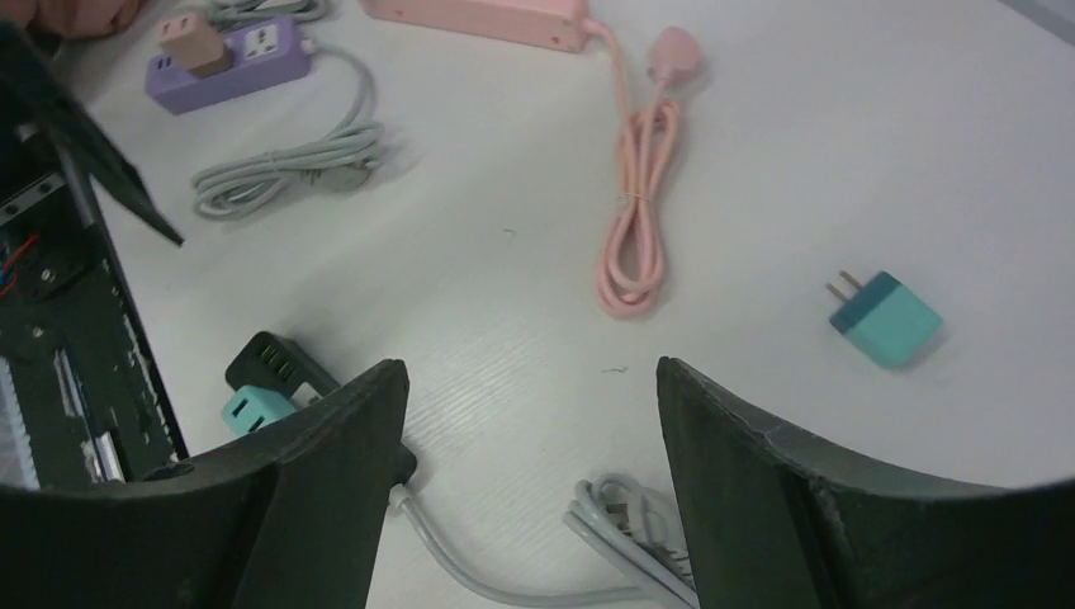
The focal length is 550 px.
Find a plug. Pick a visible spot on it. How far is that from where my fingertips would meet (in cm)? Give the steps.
Where the fingertips would meet: pixel (529, 368), depth ≈ 15.0 cm
Plug: pixel (886, 320), depth ≈ 32.4 cm
Forward = object depth - fingertip depth = 32.4 - 15.0 = 17.4 cm
Right of the fingertips ≈ 21.1 cm
Down from the fingertips ≈ -0.9 cm
Total distance = √(forward² + right² + down²) = √(17.4² + 21.1² + (-0.9)²) = 27.4 cm
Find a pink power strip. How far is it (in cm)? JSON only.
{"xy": [531, 28], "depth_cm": 45.8}
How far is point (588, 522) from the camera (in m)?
0.32
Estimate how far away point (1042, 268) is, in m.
0.34
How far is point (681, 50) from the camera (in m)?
0.41
